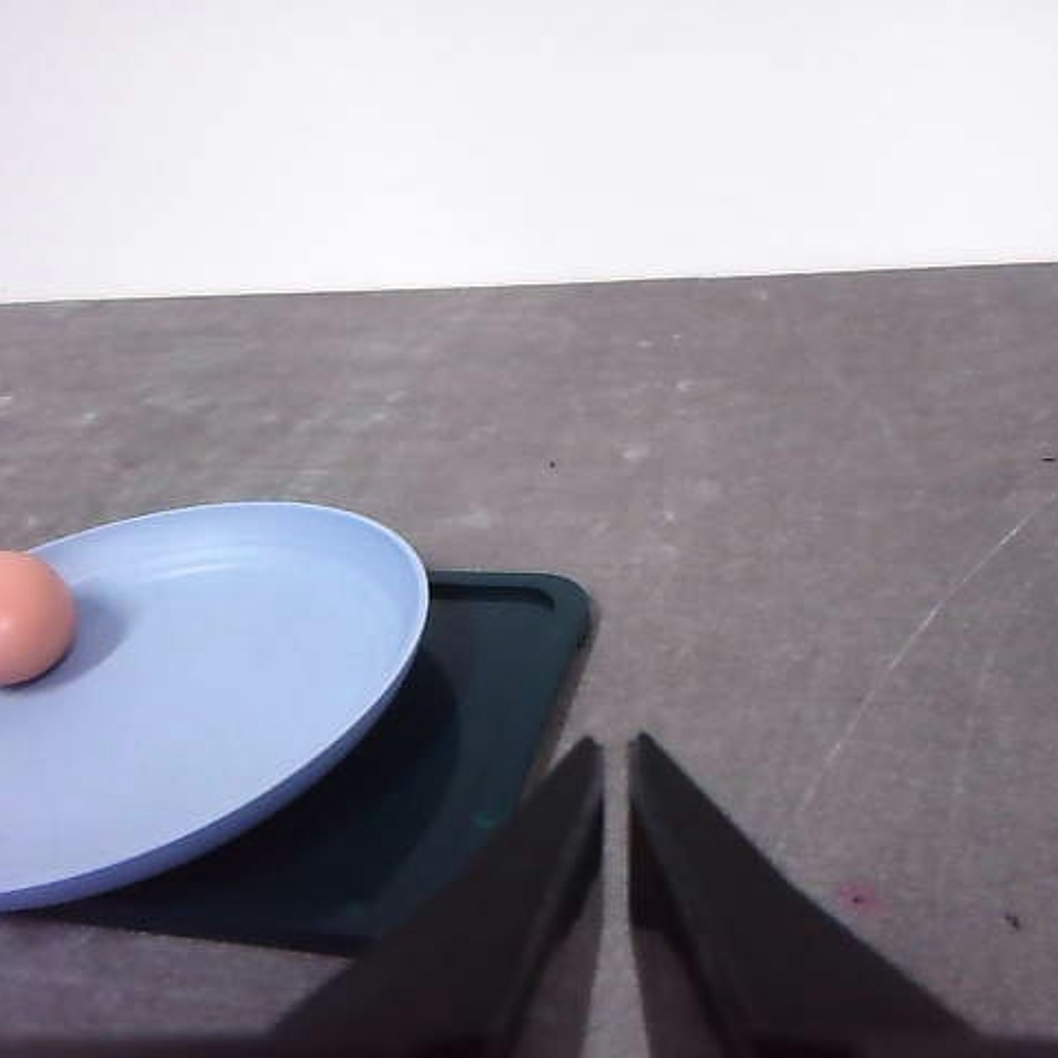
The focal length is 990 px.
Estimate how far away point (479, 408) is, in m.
0.541
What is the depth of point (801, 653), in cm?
34.1
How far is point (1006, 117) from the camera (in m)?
0.626
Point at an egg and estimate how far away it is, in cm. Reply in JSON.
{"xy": [5, 620], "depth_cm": 32.8}
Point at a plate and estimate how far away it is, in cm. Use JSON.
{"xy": [309, 664], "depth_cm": 34.3}
